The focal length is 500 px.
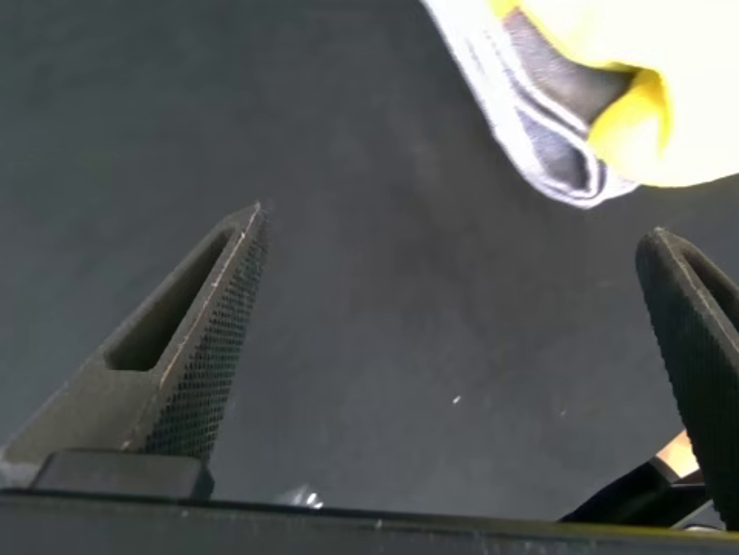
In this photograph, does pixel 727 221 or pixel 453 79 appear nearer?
pixel 453 79

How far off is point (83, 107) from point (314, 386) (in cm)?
17.3

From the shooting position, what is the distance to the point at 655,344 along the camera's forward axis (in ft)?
1.066

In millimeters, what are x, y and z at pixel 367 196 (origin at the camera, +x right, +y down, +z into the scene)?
(-1, -42, 259)

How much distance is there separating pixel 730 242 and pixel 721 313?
0.292 meters

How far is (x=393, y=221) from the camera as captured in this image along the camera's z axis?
0.872ft

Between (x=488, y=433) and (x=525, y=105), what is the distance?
199 mm

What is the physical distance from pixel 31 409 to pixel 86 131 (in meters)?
0.136

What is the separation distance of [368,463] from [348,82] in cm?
21.3

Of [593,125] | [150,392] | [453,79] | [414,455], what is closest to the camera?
[150,392]

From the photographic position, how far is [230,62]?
0.756ft

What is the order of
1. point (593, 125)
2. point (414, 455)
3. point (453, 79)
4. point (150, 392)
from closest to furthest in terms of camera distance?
point (150, 392) < point (593, 125) < point (453, 79) < point (414, 455)

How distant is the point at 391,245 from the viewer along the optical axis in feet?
0.881

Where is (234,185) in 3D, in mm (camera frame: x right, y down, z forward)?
(-65, -44, 244)

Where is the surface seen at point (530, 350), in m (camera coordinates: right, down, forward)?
(0.100, 0.045, 0.303)

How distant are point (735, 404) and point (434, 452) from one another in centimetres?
24.2

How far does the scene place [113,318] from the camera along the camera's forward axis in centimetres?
24.7

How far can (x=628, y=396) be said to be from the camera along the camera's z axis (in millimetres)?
328

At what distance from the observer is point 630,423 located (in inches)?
13.14

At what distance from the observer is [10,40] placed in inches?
8.28

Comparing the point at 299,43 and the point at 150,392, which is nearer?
the point at 150,392

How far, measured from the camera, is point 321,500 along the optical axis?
0.295m

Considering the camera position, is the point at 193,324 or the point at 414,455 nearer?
the point at 193,324
